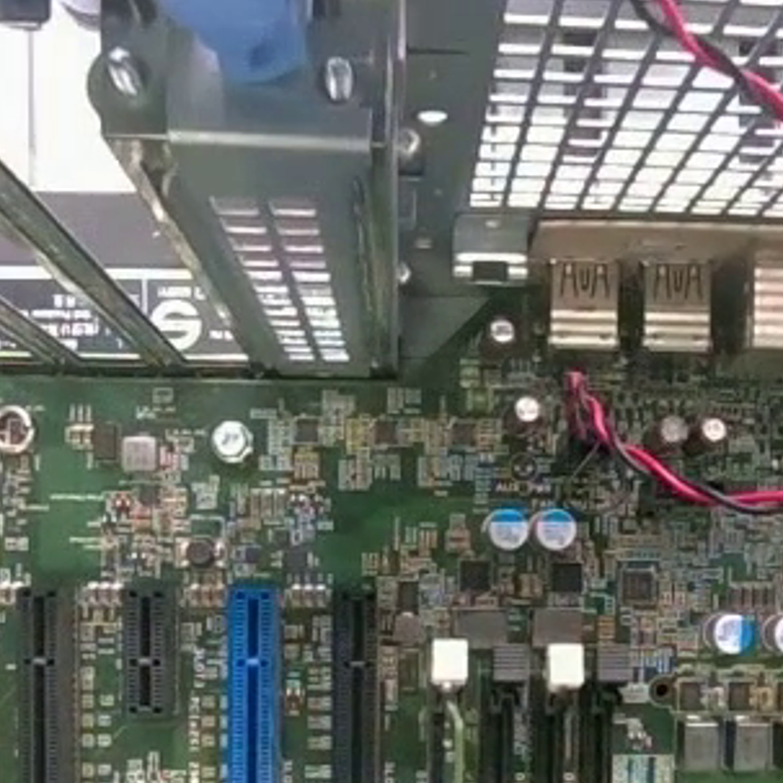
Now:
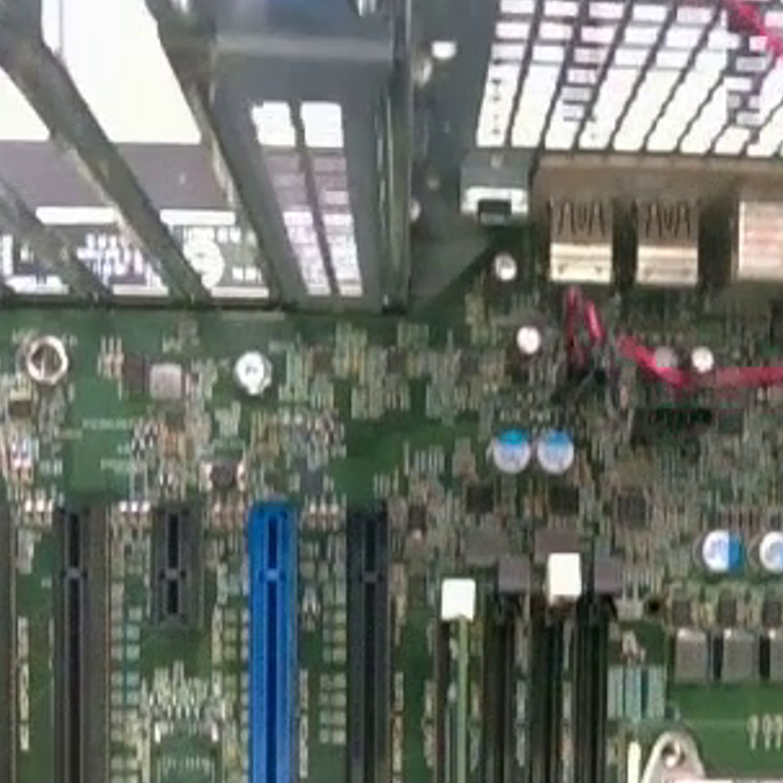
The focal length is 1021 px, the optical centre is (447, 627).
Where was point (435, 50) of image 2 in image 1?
[423, 119]
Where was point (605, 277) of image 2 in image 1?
[610, 342]
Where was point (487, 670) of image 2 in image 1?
[482, 759]
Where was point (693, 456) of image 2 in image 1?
[704, 530]
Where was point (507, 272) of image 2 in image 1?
[505, 337]
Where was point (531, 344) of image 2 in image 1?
[529, 413]
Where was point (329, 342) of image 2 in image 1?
[314, 409]
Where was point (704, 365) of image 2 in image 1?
[716, 435]
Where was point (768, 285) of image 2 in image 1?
out of view
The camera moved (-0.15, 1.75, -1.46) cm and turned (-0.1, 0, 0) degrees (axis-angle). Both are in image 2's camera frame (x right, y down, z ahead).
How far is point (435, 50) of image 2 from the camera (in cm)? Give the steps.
Same point in image 1: (423, 119)
Lens distortion: small
Corrected for the turn = (423, 119) rotated by (0.1, 0, 0) degrees = (423, 117)
Disparity in y = 117 - 50 = 67 px
Pixels from centre = 117 - 627 = -510 px
Depth = (focal length * move down - pixels from centre * move ahead) / disparity = (1021 * 1.75 - (-510) * (-1.46)) / 67 = (1786.75 - 744.6) / 67 = 1042.15 / 67 = 15.6 cm
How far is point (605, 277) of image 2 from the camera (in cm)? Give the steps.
Same point in image 1: (610, 342)
Lens distortion: small
Corrected for the turn = (610, 342) rotated by (0.1, 0, 0) degrees = (610, 340)
Disparity in y = 340 - 277 = 63 px
Pixels from centre = 340 - 627 = -287 px
Depth = (focal length * move down - pixels from centre * move ahead) / disparity = (1021 * 1.75 - (-287) * (-1.46)) / 63 = (1786.75 - 419.02) / 63 = 1367.73 / 63 = 21.7 cm
